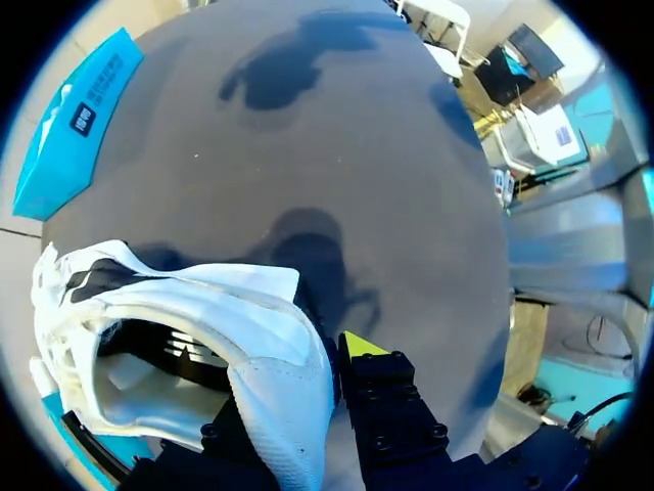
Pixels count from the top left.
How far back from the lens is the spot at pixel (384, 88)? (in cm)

The spot at pixel (384, 88) sits about 23.3 cm away.

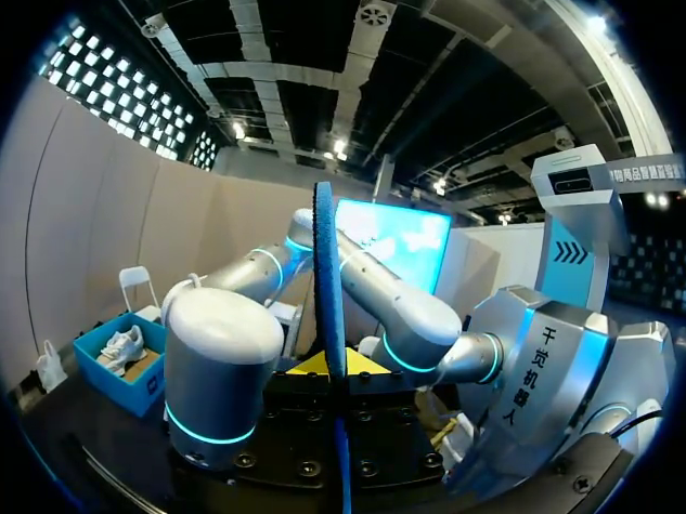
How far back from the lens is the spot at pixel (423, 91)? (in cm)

The spot at pixel (423, 91) sits about 419.0 cm away.

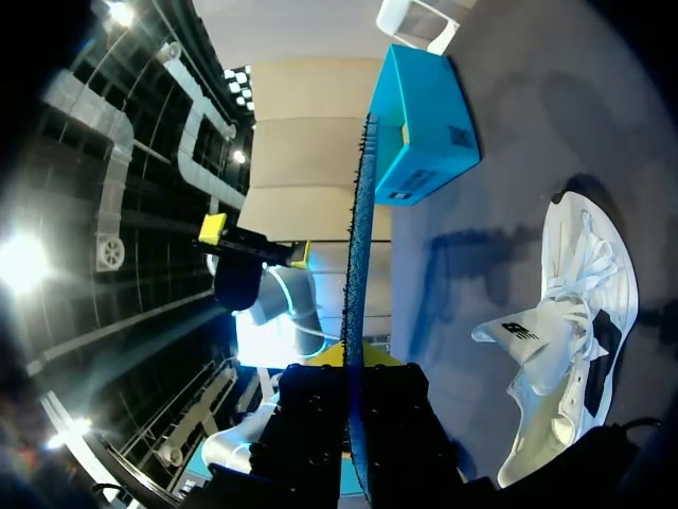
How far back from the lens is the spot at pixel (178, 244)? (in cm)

The spot at pixel (178, 244) sits about 387.5 cm away.

